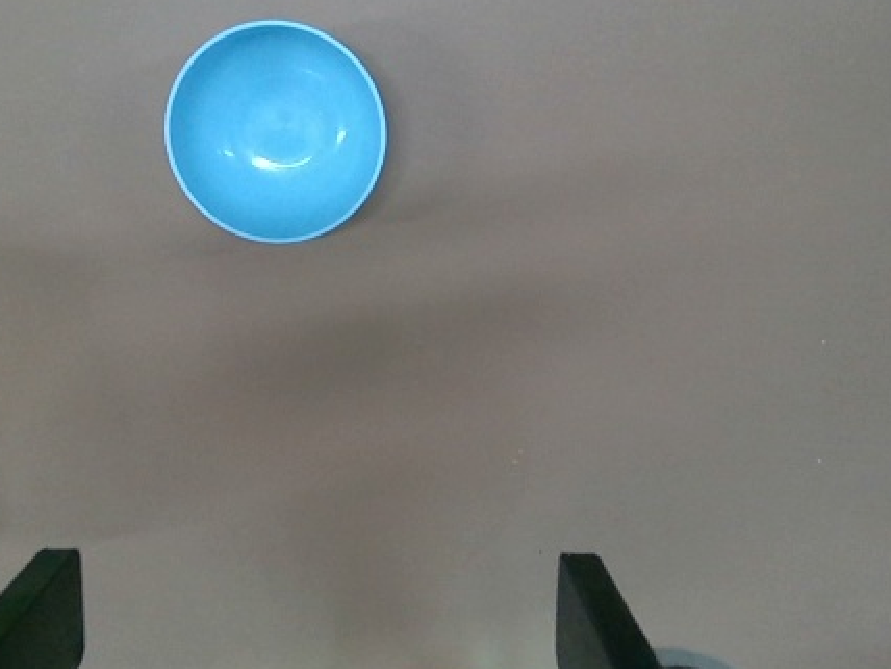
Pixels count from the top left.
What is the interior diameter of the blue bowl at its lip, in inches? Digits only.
5
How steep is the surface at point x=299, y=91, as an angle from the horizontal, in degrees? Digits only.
14
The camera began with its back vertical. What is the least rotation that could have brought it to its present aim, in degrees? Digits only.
68
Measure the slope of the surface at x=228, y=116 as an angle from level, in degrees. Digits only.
27
